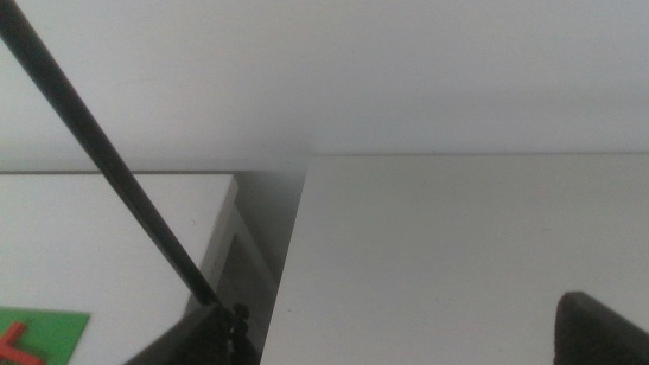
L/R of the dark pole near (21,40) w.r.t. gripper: Left
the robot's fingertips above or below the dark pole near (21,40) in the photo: Below
